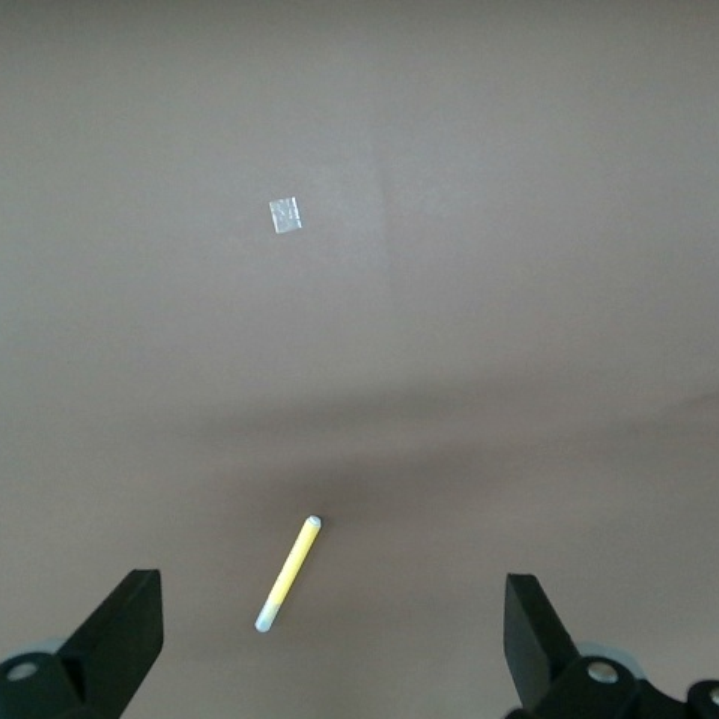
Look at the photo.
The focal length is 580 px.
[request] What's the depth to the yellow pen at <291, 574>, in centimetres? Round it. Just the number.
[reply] 58
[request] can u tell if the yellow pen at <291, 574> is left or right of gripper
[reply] left
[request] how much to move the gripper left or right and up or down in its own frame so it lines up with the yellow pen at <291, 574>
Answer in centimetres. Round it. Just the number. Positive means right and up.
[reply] [-7, -18]
